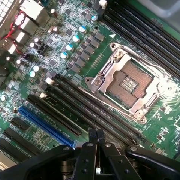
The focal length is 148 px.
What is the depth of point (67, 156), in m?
0.098
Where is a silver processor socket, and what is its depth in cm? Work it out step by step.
Position in the image: (128, 84)
Edges: (114, 107), (147, 60)
Apparent span = sqrt((147 - 114)^2 + (107 - 60)^2) = 57 px
Real span ≈ 7.5 cm
Distance from the camera = focal length * real span / apparent span = 148 * 7.5 / 57 = 19.5 cm
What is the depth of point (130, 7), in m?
0.187
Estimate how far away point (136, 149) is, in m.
0.103
